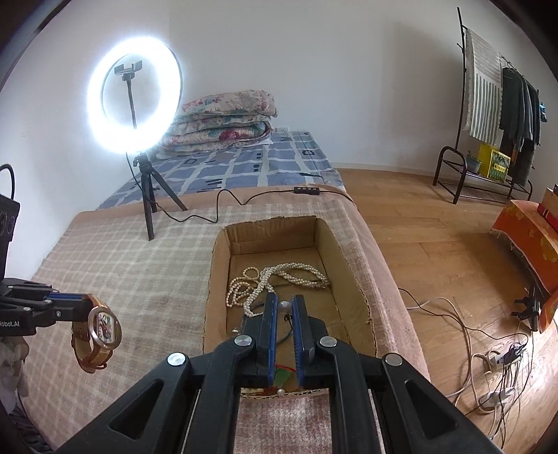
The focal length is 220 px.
- In this image, which is closer: the surface at x=155, y=350 or the surface at x=260, y=234?
A) the surface at x=155, y=350
B) the surface at x=260, y=234
- A
- Does the camera see the surface at x=288, y=330 from a shorter distance than the surface at x=307, y=122?
A) No
B) Yes
- B
- the surface at x=418, y=112 further than 30 in from cam
A) Yes
B) No
- A
- Checking: how far is the surface at x=139, y=368 from my camera right now?
A) 4.3 in
B) 8.3 in
- B
- Work out how far the surface at x=413, y=95 is from the camera's viewpoint.
A) 46.9 in
B) 99.1 in
- A
